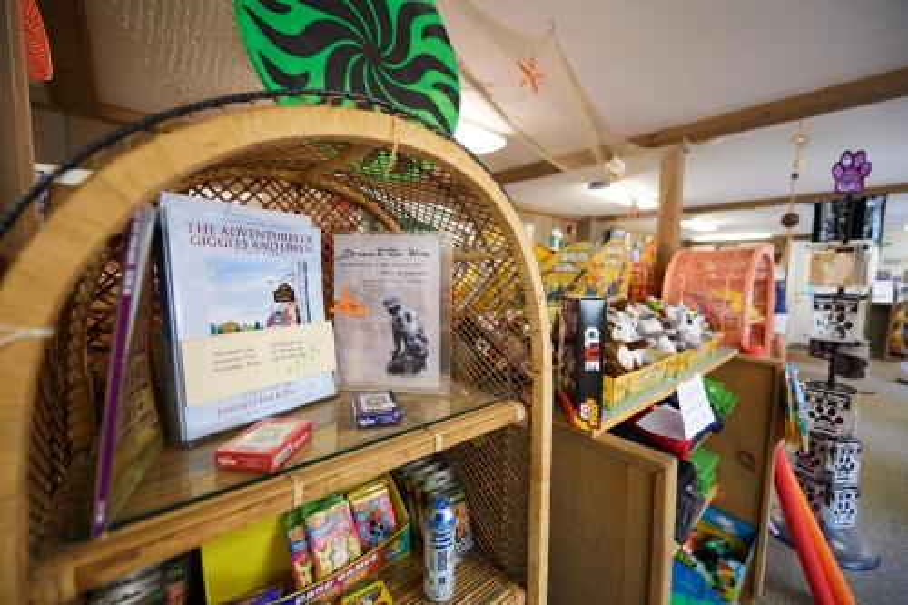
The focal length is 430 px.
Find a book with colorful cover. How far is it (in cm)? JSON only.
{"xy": [128, 387], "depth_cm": 43.2}
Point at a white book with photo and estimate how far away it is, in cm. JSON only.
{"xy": [240, 315], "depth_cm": 52.0}
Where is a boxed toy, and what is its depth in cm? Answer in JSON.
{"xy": [582, 360], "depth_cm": 75.9}
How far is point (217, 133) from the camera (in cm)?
36.5
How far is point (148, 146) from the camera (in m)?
0.341
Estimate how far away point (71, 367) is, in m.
0.498
